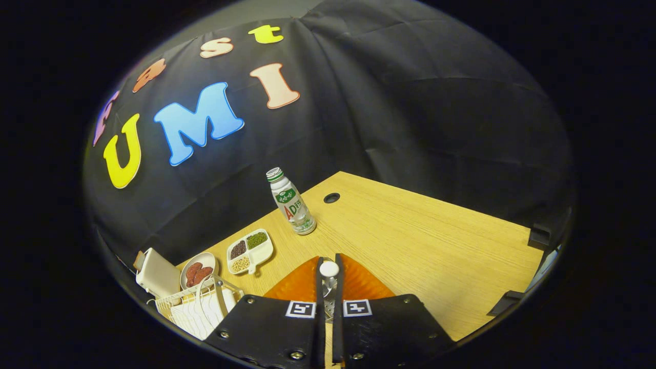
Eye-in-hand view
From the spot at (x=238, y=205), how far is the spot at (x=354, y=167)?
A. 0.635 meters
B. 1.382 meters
A. 0.635 meters
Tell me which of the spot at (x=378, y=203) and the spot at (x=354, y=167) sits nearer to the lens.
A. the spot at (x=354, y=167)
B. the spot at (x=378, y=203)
B. the spot at (x=378, y=203)
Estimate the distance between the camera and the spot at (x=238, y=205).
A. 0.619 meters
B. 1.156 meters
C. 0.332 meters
A. 0.619 meters
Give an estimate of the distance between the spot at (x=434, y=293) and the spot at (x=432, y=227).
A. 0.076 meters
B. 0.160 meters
B. 0.160 meters
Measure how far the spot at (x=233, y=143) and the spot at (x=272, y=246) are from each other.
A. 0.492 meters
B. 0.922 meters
A. 0.492 meters
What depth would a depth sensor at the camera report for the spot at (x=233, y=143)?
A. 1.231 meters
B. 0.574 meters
B. 0.574 meters
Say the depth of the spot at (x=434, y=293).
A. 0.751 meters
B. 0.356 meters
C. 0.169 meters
C. 0.169 meters
